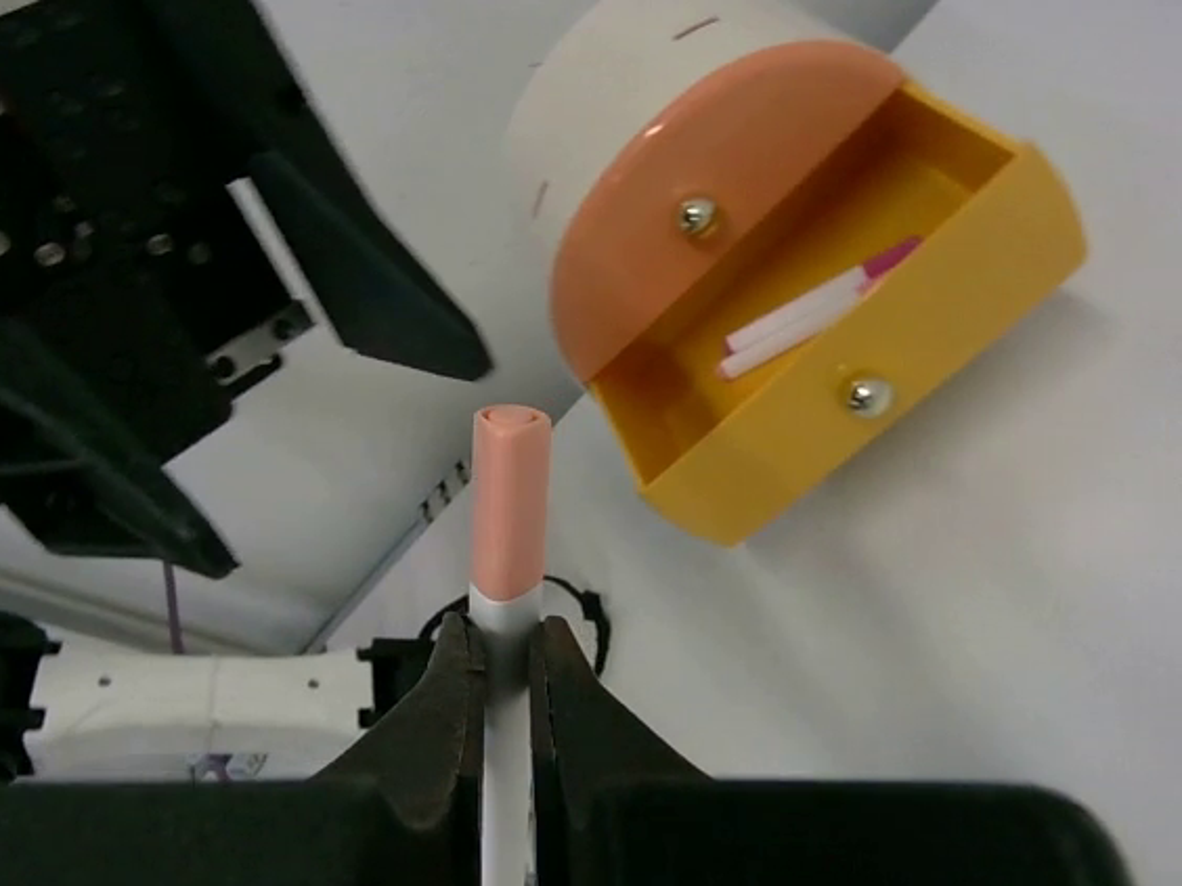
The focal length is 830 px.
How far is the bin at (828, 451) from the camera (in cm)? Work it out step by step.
True size ≈ 21.3 cm
Edge pixels: (567, 360), (911, 80)
Size in pixels = √((911 − 567)² + (360 − 80)²) = 444 px
Distance from the camera = focal length × true size / size in pixels = 830 × 21.3 / 444 = 39.8 cm
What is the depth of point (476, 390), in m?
0.84
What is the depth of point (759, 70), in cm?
36.9
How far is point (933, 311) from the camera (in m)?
0.36
